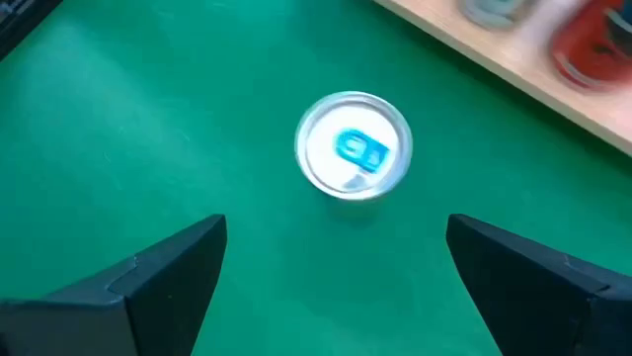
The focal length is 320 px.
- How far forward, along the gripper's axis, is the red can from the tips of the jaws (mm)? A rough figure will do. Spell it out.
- one hundred twenty-seven millimetres
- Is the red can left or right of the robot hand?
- right
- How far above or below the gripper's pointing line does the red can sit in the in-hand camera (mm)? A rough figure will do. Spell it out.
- sixty-four millimetres up
